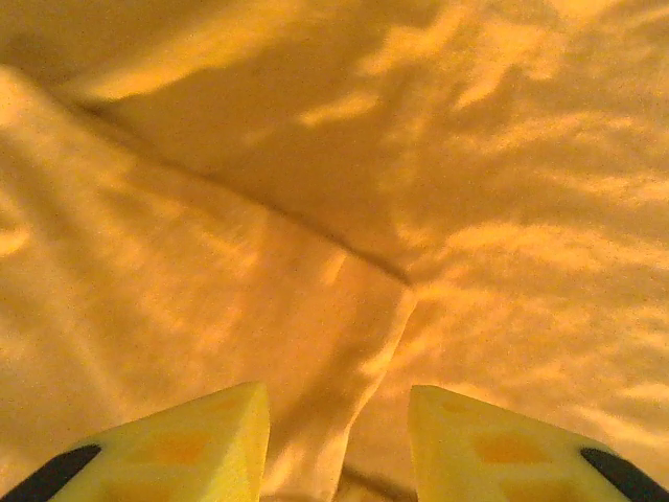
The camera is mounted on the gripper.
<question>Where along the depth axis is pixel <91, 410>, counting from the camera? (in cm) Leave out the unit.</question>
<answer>14.6</answer>
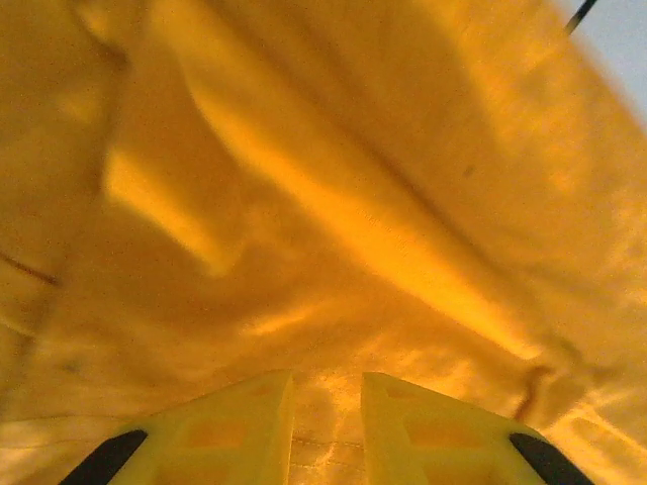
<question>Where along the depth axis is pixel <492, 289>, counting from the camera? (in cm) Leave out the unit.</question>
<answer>14.5</answer>
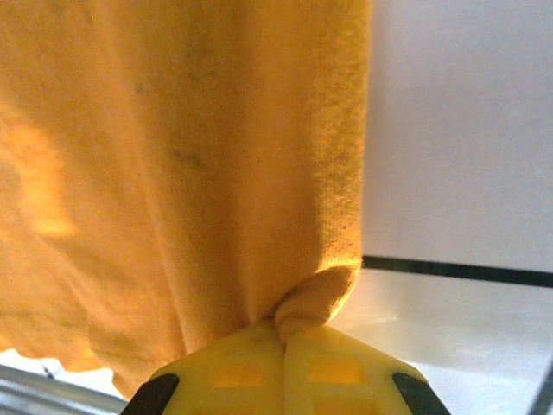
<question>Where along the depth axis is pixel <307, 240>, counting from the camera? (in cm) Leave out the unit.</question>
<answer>7.5</answer>
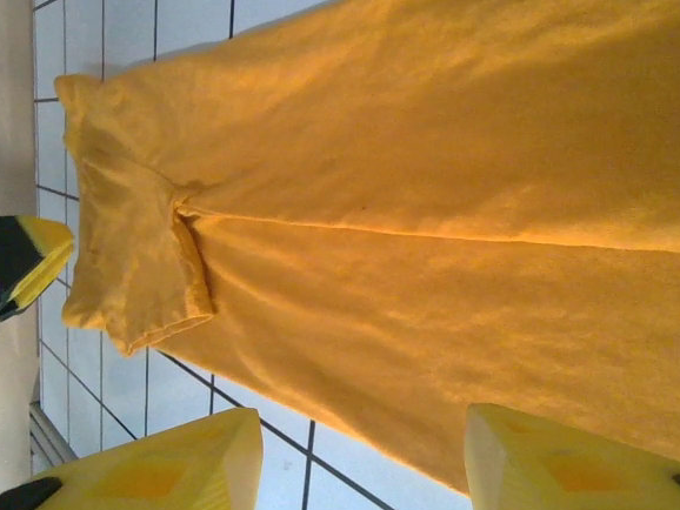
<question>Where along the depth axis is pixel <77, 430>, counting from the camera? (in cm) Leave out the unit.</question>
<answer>53.2</answer>
